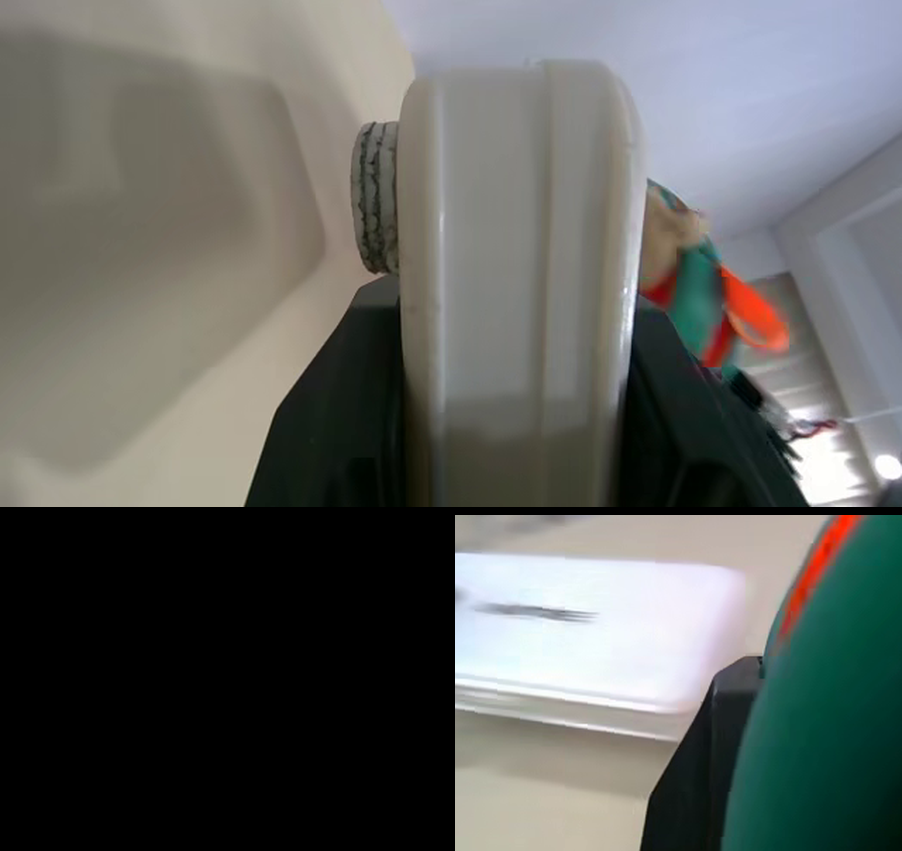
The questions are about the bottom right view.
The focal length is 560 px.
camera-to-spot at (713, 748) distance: 0.072 m
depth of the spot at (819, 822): 0.052 m
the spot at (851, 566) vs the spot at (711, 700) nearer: the spot at (851, 566)
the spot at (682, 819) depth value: 0.067 m
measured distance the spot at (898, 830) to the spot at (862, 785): 0.007 m
